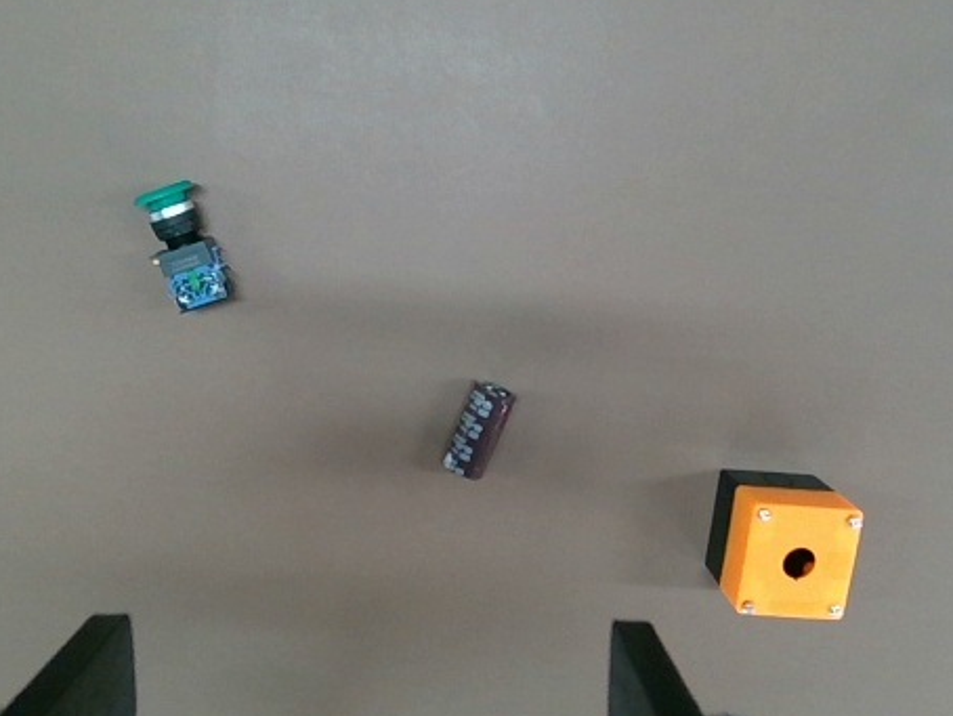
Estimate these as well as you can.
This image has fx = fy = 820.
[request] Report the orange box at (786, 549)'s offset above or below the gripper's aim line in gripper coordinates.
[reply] down by 4.4 inches
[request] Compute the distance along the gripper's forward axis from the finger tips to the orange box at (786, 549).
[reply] roughly 13.4 inches
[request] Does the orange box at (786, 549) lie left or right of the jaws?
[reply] right
